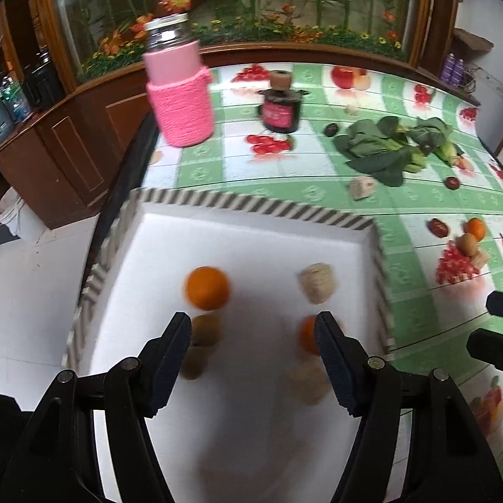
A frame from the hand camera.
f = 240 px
[request] How about the smooth orange at (206,287), does it exceed 0.07 m across? Answer in JSON.
[reply] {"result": false}
[request] Which has more distance from the camera: the smooth orange at (206,287) or the pink knitted-sleeve jar at (181,105)? Answer in JSON.
[reply] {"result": "pink knitted-sleeve jar"}
[request] Based on this photo, what's the distance between the smooth orange at (206,287) and the pink knitted-sleeve jar at (181,105) (metres)? Answer in JSON.
[reply] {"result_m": 0.226}
